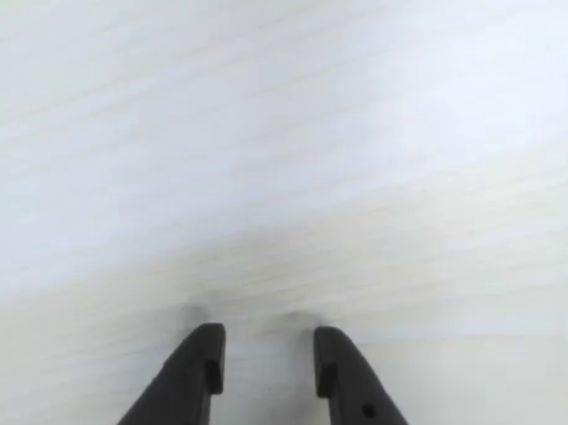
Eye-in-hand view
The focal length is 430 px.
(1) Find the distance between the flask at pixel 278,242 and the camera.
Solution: This image doesn't seem to have a flask in it.
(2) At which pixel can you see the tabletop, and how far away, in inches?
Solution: 268,108, 5.1 inches
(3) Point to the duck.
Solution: I don't see any duck in this image.
